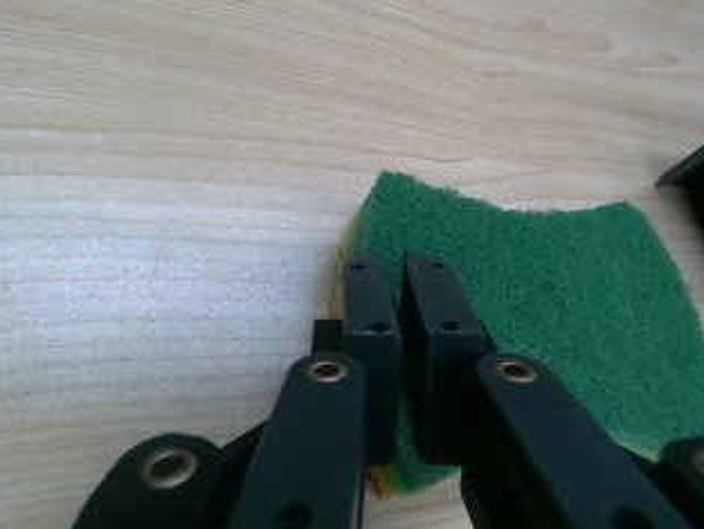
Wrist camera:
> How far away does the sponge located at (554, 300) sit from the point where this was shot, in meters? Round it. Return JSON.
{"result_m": 0.12}
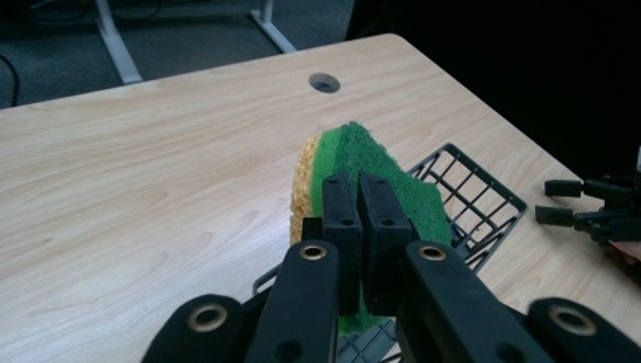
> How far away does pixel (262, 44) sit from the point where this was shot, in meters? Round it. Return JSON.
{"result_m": 1.69}
